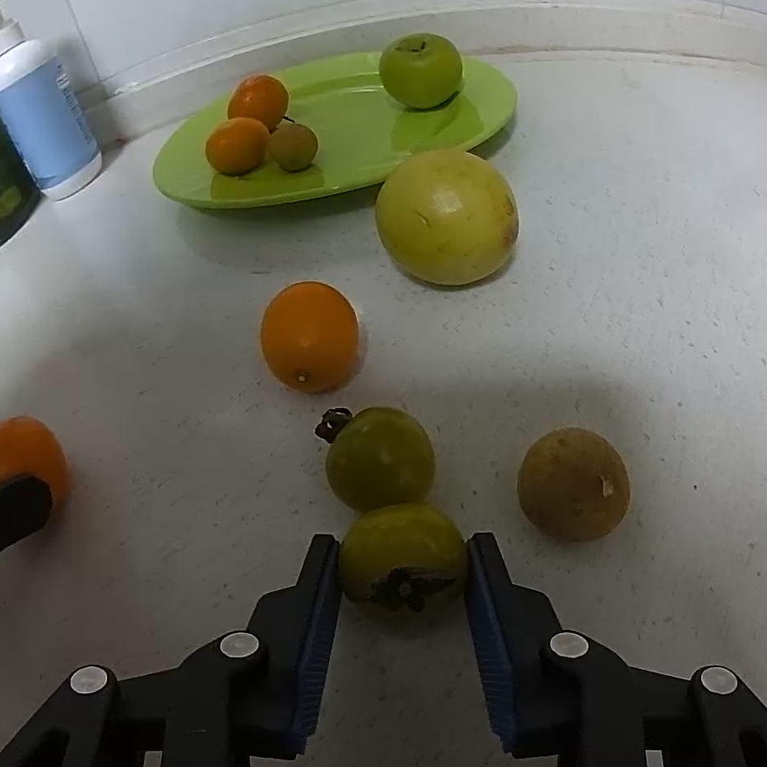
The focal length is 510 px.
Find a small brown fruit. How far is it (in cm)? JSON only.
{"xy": [572, 489], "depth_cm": 11.3}
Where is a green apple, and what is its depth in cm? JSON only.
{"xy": [420, 66], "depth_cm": 24.3}
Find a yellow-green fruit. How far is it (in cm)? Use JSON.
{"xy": [447, 219], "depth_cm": 15.6}
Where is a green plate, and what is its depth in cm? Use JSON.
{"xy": [364, 129], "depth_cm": 27.1}
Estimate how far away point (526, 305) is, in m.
0.178
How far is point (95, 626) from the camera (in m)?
0.129
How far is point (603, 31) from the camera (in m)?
0.336
